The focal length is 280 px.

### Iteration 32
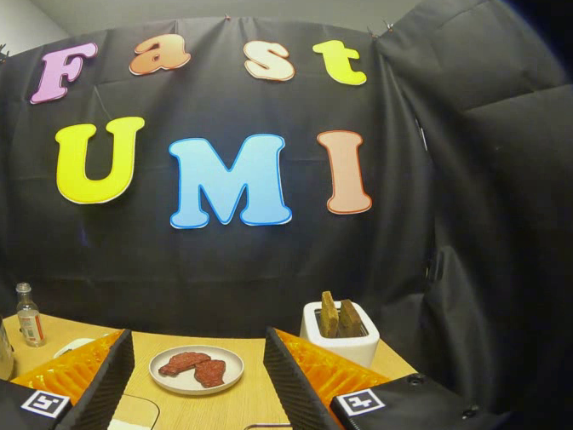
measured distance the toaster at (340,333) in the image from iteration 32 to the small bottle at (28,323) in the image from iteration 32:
69.6 cm.

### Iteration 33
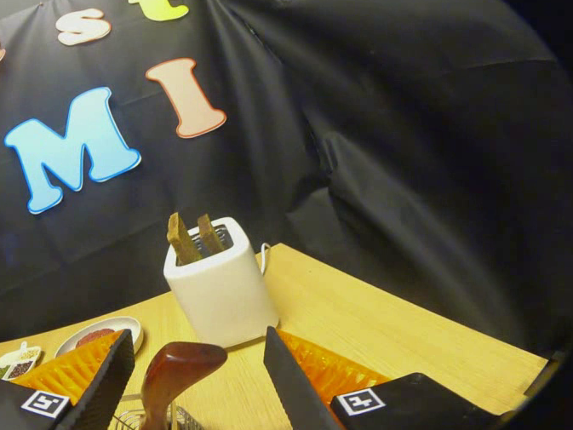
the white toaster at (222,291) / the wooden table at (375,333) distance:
21.0 cm.
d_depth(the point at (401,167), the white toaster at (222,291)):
35.5 cm.
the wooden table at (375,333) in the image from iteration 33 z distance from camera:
30.7 cm.
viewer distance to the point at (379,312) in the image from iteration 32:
89.2 cm.
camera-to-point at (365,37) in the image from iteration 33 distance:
54.1 cm.
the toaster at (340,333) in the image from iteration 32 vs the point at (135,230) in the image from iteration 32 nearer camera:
The toaster at (340,333) in the image from iteration 32.
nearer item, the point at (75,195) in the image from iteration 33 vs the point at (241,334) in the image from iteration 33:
The point at (241,334) in the image from iteration 33.
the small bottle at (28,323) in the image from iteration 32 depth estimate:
37.6 cm.
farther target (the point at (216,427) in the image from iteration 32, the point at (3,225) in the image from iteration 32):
The point at (3,225) in the image from iteration 32.
